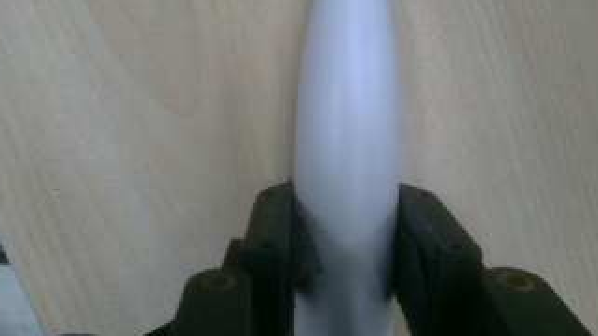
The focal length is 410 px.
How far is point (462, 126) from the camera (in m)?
0.11
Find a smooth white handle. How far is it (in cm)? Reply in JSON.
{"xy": [347, 103], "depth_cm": 8.2}
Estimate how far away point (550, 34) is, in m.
0.11
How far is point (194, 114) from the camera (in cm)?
11.0
